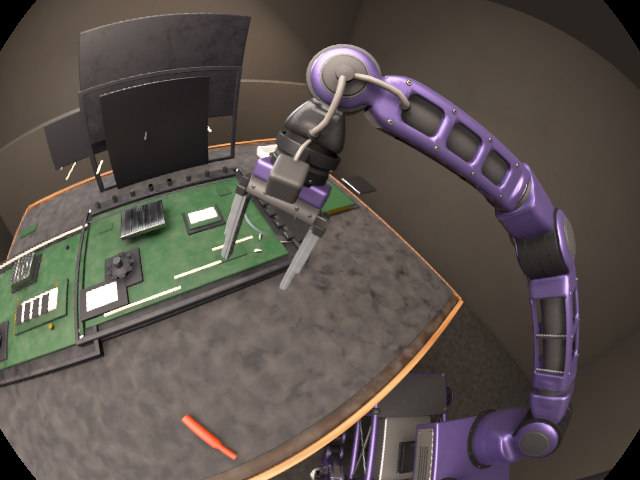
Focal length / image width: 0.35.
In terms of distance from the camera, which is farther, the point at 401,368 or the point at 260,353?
the point at 401,368

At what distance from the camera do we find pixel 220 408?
13.45 inches

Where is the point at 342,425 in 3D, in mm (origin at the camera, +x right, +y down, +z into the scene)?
(49, 407, 371)

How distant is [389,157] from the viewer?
1.936m

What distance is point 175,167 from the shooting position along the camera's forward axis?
0.845 m

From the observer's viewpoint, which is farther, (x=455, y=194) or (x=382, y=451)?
(x=455, y=194)

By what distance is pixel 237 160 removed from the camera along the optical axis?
103.0cm

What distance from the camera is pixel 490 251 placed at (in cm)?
140.8

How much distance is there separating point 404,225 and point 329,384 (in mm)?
1849

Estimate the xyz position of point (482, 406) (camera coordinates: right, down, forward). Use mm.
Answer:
(1184, 1213, 997)

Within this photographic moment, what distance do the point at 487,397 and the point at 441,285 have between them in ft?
4.377

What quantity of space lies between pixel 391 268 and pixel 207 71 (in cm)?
106.0

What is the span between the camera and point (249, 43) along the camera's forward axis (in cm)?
128.5

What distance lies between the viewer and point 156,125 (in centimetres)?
66.0

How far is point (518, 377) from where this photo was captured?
117.0 centimetres

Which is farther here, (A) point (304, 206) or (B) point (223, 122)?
(B) point (223, 122)

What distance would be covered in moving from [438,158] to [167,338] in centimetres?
61.1

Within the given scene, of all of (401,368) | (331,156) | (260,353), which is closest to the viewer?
(331,156)

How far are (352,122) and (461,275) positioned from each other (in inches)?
72.80

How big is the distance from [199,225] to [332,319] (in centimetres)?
48.3

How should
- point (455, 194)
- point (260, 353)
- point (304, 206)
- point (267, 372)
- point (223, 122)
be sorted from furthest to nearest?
point (455, 194)
point (223, 122)
point (260, 353)
point (267, 372)
point (304, 206)

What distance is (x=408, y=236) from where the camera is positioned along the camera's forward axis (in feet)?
6.697

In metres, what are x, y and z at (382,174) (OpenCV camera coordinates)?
(0.610, -0.640, 2.066)
